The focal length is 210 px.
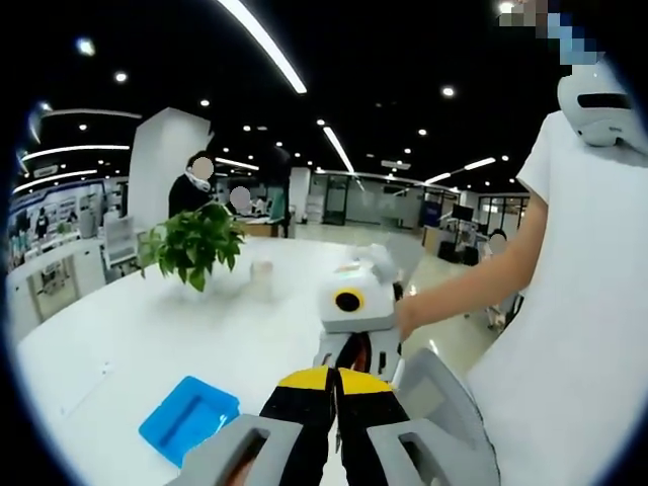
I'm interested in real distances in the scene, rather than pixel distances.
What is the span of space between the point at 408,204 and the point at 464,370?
4.73 meters

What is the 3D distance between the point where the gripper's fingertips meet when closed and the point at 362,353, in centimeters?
11.4

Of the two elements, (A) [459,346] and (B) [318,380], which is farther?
(A) [459,346]

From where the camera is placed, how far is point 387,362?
0.17 meters

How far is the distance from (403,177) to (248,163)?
4.05 meters

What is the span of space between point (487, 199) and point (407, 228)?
8.805ft

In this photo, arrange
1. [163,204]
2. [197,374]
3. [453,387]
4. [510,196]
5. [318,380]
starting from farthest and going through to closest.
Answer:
[510,196], [163,204], [197,374], [453,387], [318,380]

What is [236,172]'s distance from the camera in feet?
15.19

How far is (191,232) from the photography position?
54.1 cm

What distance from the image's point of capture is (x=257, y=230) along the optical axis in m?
2.24

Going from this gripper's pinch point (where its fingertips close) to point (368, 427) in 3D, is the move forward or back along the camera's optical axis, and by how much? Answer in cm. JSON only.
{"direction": "back", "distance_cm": 6.2}

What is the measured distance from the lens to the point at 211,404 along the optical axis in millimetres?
285

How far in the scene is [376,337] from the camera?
199mm

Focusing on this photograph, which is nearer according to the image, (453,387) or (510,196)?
(453,387)

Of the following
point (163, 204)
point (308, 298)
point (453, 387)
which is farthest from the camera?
point (163, 204)

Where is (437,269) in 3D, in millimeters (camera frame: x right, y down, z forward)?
(2087, 142, 4027)

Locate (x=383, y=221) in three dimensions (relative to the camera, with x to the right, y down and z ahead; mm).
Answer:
(1268, -1110, 5541)

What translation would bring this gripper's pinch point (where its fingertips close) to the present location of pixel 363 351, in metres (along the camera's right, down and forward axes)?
(0.028, 0.039, 0.104)

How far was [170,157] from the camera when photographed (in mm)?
2006

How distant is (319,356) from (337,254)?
119.6cm

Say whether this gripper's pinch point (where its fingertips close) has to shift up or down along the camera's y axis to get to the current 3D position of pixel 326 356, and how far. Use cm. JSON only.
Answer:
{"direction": "down", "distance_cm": 3.5}

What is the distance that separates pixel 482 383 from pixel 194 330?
2.136 feet

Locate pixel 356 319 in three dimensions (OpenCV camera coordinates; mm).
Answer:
(20, 54, 200)

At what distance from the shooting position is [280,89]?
2.26 m

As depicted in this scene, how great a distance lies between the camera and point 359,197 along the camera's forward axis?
17.929 feet

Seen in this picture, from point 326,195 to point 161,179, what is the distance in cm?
416.6
